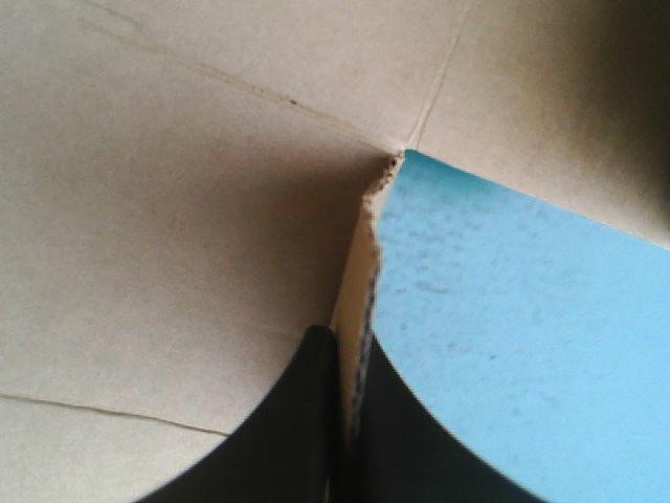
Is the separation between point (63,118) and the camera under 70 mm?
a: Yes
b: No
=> b
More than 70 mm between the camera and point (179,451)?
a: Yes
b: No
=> a
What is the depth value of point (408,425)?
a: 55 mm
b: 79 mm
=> b
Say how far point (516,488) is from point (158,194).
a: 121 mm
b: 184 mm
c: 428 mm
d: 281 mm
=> a
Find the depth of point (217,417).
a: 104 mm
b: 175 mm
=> b
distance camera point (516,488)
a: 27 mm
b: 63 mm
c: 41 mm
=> b
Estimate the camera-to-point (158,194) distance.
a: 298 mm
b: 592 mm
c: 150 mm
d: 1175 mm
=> c
